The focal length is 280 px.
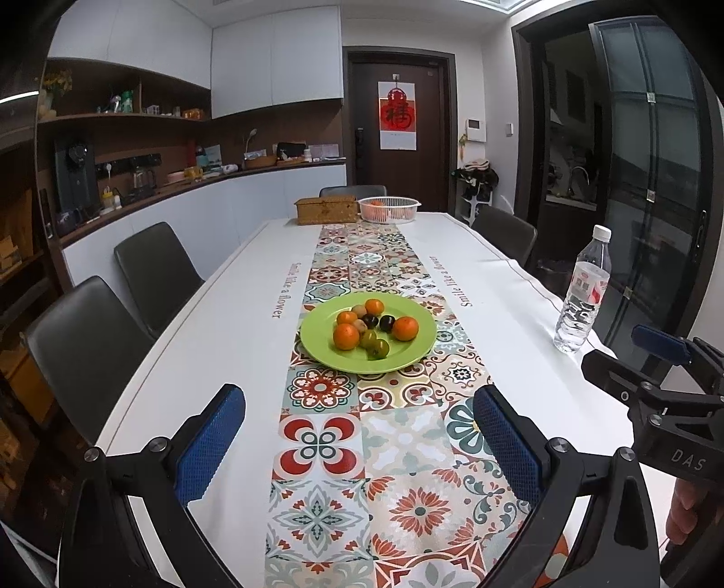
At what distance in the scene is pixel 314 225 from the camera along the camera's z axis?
3.680ft

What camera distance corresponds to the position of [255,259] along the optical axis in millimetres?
801

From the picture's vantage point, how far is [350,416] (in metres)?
0.32

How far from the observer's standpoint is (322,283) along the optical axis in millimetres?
633

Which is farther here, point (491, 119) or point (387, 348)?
point (491, 119)

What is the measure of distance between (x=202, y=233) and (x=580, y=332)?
1.76 metres

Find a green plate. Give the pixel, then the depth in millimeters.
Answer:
(407, 352), 402 millimeters

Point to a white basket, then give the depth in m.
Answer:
(389,209), 1.041 m

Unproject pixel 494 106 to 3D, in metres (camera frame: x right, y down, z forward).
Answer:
(1.132, -1.682, 1.669)

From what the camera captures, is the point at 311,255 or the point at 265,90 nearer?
the point at 311,255

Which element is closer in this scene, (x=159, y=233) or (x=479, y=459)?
(x=479, y=459)

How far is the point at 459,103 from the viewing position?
1824mm

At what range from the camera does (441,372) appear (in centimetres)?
38.0

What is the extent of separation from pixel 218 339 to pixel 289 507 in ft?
1.11

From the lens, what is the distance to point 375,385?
0.37 m

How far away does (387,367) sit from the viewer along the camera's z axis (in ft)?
1.20

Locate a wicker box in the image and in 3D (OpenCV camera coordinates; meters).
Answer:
[327,209], at (-0.130, -0.404, 1.093)

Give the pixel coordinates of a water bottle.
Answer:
(581, 294)

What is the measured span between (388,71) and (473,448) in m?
2.74

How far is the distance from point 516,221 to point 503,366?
2.032 feet

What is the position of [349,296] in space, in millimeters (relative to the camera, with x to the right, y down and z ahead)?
(-18, -21, 538)
